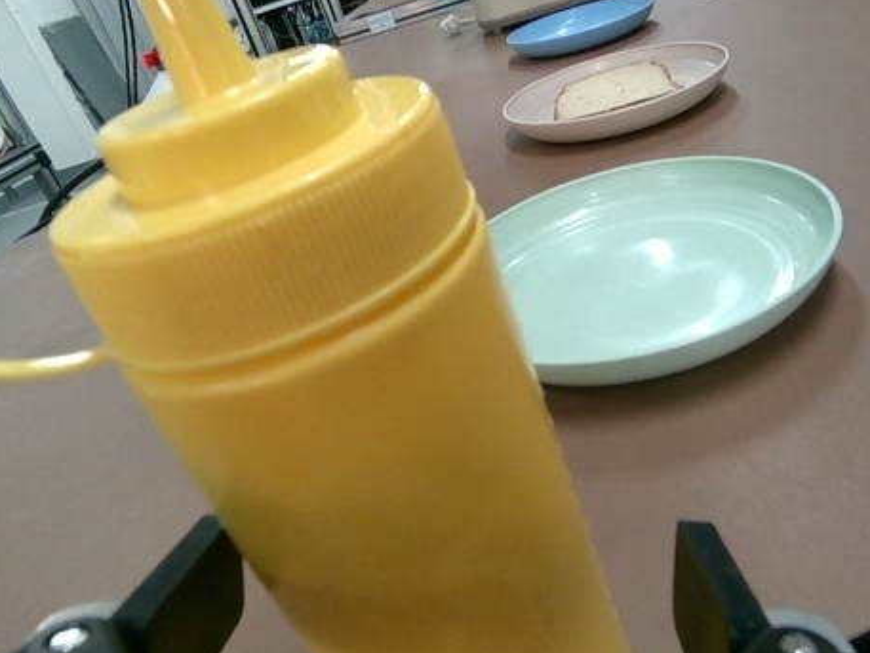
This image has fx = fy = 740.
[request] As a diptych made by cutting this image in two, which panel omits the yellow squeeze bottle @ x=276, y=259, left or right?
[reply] right
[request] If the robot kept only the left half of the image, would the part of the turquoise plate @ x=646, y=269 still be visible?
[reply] no
